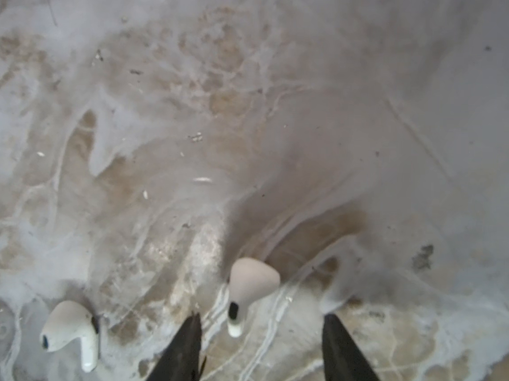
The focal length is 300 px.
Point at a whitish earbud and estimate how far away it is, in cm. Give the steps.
Location: (71, 322)
Opposite edges: (47, 319), (99, 347)
Span in the image = √((99 - 47)² + (347 - 319)²) = 59 px
True span ≈ 2.4 cm
Depth = focal length × true span / span in the image = 300 × 2.4 / 59 = 12.2 cm
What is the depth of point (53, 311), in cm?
11.5
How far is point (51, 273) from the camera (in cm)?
12.1
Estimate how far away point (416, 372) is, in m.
0.110
